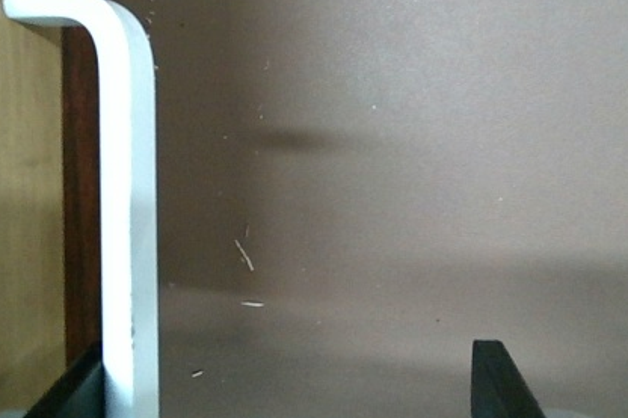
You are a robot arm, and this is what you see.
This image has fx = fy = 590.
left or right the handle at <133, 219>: Left.
